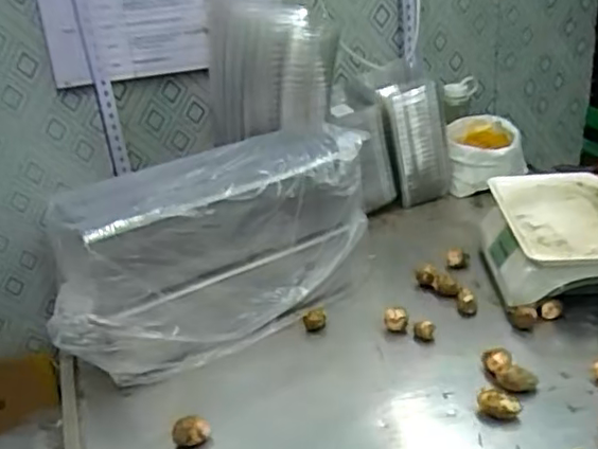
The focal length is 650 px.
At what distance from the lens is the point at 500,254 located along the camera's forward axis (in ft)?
3.629

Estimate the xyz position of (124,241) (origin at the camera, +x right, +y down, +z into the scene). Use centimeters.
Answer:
(-23.5, 2.4, 87.8)

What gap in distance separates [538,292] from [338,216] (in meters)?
0.329

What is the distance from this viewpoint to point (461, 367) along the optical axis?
0.947 m

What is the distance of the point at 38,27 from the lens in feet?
4.152

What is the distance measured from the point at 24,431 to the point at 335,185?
91.3 cm

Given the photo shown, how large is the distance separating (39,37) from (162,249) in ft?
2.061

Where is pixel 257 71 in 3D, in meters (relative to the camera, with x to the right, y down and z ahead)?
(-0.081, -0.296, 1.261)

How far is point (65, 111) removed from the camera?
4.402 ft

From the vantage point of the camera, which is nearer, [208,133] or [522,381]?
[522,381]

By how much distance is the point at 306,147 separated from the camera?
39.97 inches

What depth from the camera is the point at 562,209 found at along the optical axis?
3.531 ft

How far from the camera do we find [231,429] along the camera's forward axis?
2.953ft

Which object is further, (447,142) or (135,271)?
(447,142)

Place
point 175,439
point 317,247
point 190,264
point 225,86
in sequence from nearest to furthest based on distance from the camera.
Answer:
1. point 175,439
2. point 190,264
3. point 317,247
4. point 225,86

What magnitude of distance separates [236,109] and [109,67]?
27.2 cm

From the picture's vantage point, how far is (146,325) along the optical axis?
907 mm

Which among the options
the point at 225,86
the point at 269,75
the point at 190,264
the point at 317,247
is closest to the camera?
the point at 190,264

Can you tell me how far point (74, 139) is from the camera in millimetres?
1361

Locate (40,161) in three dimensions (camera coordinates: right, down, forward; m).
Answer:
(-0.537, -0.131, 1.358)

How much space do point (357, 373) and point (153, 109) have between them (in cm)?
72.2

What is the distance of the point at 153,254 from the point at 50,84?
1.979ft

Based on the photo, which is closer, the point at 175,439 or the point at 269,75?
the point at 175,439
